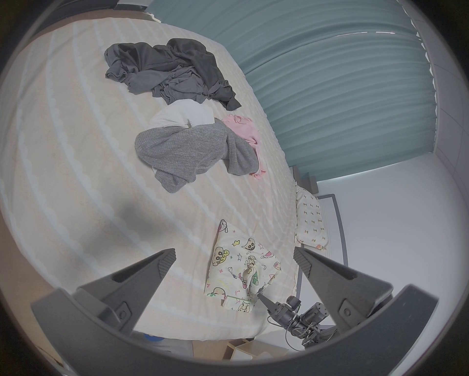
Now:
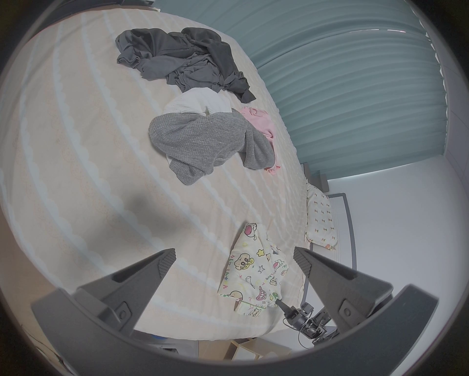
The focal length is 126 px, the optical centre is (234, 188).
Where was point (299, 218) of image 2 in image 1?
[288, 220]
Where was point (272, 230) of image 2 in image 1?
[259, 233]
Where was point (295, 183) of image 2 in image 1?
[283, 186]
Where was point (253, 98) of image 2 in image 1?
[239, 105]
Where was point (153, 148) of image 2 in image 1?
[139, 160]
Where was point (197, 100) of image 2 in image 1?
[179, 114]
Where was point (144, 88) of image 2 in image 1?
[131, 103]
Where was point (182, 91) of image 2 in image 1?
[167, 103]
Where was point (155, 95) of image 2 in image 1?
[142, 108]
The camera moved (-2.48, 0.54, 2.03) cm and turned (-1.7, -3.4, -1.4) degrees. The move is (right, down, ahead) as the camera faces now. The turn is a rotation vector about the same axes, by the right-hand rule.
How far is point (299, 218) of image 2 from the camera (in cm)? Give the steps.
Same point in image 1: (288, 220)
Lens distortion: too large to triangulate
Estimated depth: about 83.2 cm
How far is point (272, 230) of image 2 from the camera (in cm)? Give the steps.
Same point in image 1: (259, 233)
Lens distortion: small
Corrected for the turn = (259, 233) rotated by (1.7, 3.4, 1.4) degrees = (266, 230)
Parallax in x = 266 - 272 = -6 px, too small to triangulate
Estimated depth: about 47.1 cm
